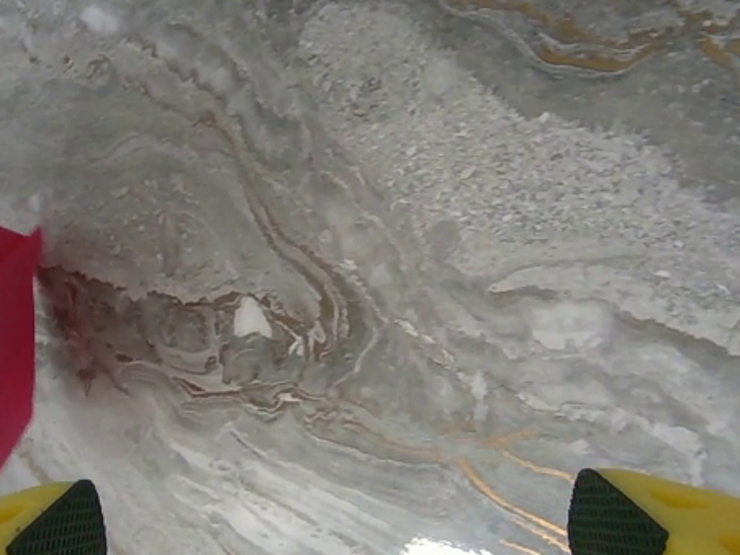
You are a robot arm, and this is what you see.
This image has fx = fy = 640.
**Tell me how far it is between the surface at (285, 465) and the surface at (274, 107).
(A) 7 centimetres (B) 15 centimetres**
B

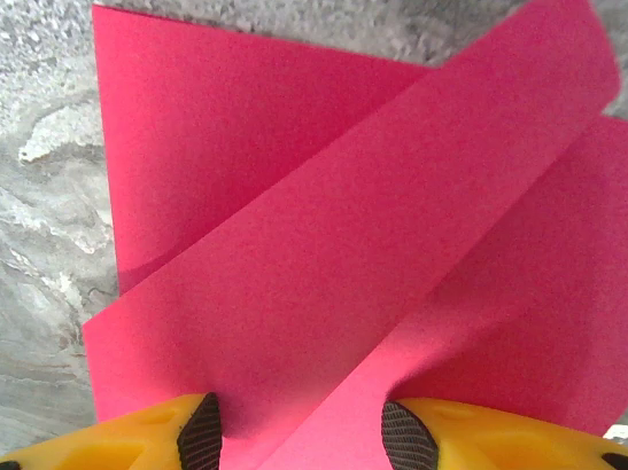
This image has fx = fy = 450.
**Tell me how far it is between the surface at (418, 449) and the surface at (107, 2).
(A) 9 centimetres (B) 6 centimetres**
A

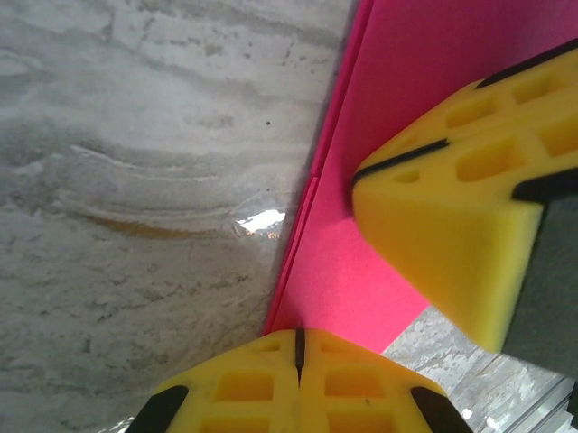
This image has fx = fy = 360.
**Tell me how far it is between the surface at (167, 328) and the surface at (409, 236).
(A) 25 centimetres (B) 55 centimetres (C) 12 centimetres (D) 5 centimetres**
D

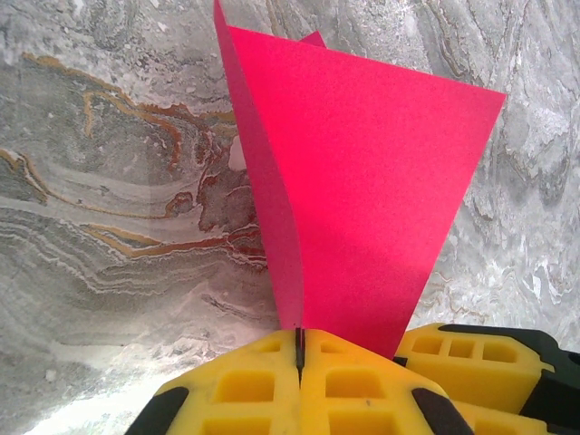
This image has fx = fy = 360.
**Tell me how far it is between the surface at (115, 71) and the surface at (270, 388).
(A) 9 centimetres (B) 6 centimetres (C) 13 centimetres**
A

